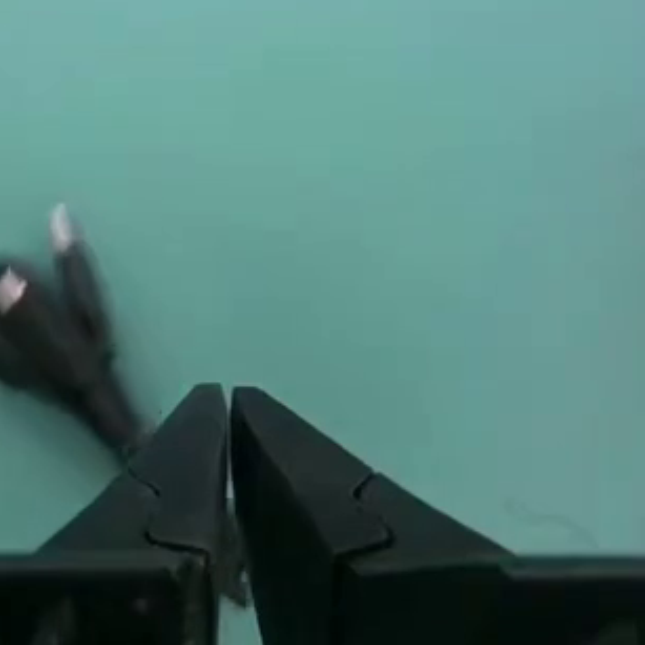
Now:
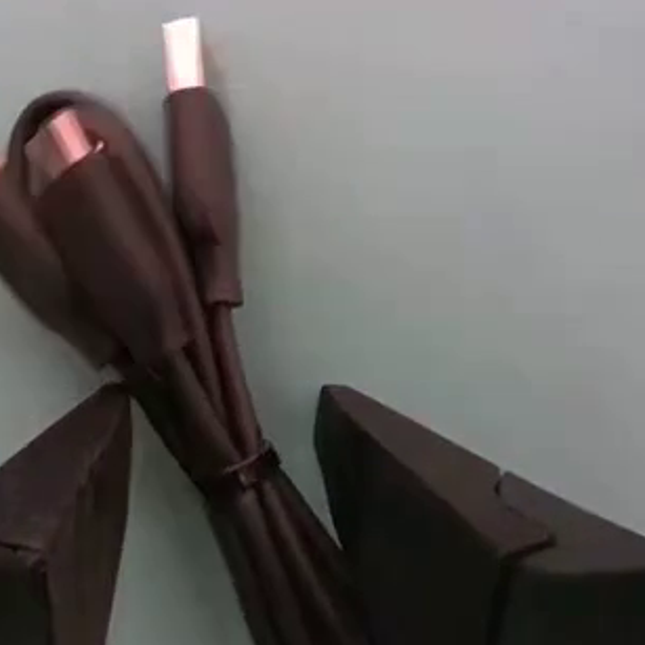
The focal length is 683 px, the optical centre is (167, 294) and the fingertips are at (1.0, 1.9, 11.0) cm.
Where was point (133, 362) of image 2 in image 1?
[67, 403]
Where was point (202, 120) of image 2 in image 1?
[78, 264]
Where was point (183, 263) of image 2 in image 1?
[81, 337]
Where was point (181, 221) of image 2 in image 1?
[75, 313]
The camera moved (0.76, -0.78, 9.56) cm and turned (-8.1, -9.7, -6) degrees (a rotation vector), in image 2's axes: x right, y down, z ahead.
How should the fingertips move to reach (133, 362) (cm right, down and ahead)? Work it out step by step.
Same point in image 1: (67, 403)
Lens distortion: small
With the camera's turn undone = (67, 403) rotated by (8.1, 9.7, 6) degrees = (178, 300)
Parallax in y = 300 - 362 = -62 px
Pixels from centre = 300 - 294 = 6 px
Depth = (focal length × move down - pixels from centre × move ahead) / parallax = (683 × (-0.78) - 6 × 9.56) / (-62) = (-532.74 - 57.36) / (-62) = -590.1 / (-62) = 9.5 cm
Right of the camera = (x - centre x) × depth / focal length = (133 - 167) × 9.5 / 683 = -0.5 cm
Down from the camera = (y - centre y) × depth / focal length = (362 - 294) × 9.5 / 683 = 0.9 cm
Offset = (right, down, depth) - fingertips = (-0.5, 0.9, 9.5) - (1.0, 1.9, 11.0) = (-1.5, -1.0, -1.5) cm
Between the fingers? maybe
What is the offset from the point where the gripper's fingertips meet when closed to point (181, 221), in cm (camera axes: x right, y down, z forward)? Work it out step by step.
Same point in image 1: (75, 313)
Lens distortion: too large to triangulate
Depth by eye ≈ 9.9 cm
Right of the camera = (x - centre x) × depth / focal length = (181 - 167) × 9.9 / 683 = 0.2 cm
Down from the camera = (y - centre y) × depth / focal length = (221 - 294) × 9.9 / 683 = -1.1 cm
Offset = (right, down, depth) - fingertips = (0.2, -1.1, 9.9) - (1.0, 1.9, 11.0) = (-0.8, -3.0, -1.1) cm
Between the fingers? no
